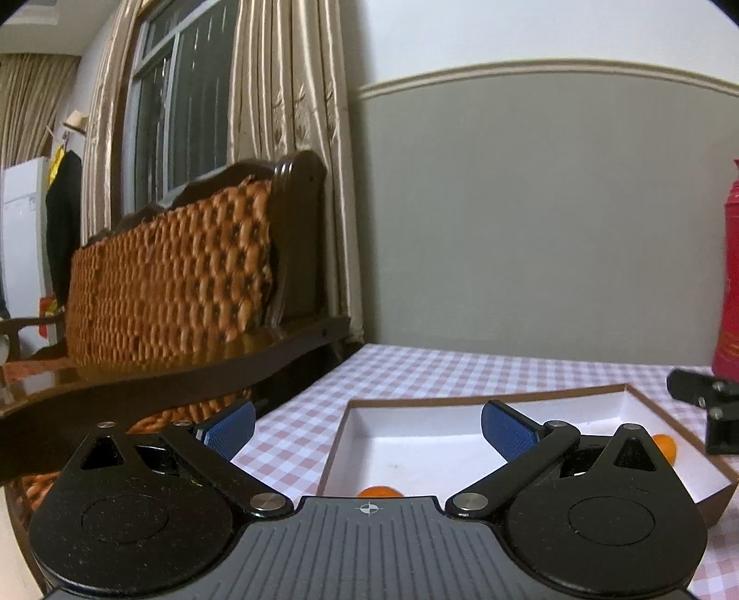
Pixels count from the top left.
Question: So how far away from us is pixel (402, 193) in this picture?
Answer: roughly 65.5 cm

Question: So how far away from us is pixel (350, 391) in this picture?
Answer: roughly 48.2 cm

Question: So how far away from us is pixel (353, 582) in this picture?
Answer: roughly 4.2 cm

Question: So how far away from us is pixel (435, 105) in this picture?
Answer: roughly 58.0 cm

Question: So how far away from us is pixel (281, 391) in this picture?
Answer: roughly 55.5 cm

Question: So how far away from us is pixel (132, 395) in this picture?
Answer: roughly 27.8 cm

